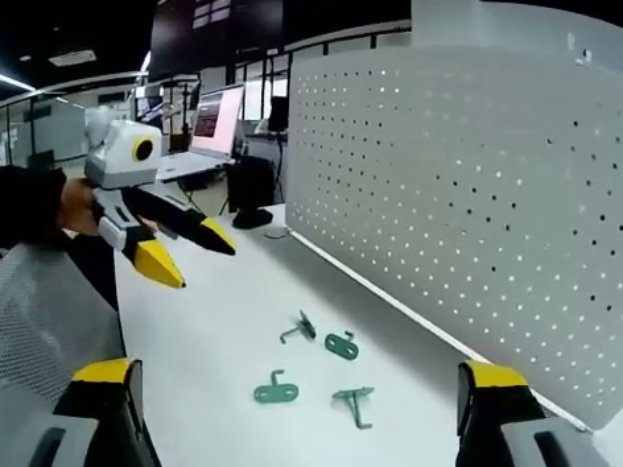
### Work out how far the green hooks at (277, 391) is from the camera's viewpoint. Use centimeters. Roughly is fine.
about 24 centimeters

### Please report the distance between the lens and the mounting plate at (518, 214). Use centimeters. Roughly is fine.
about 24 centimeters

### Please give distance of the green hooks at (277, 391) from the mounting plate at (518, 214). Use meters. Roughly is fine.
about 0.31 meters

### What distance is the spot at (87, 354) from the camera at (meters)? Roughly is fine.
about 0.22 meters

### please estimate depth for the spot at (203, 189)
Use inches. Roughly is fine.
about 140 inches

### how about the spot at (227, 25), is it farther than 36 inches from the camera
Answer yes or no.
no

